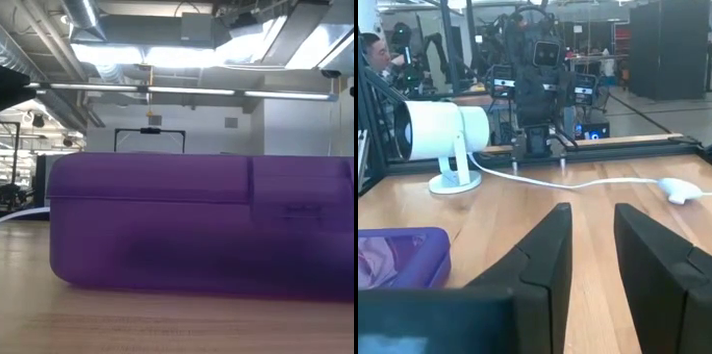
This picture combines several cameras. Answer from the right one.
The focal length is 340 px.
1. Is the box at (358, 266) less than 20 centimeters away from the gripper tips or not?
no
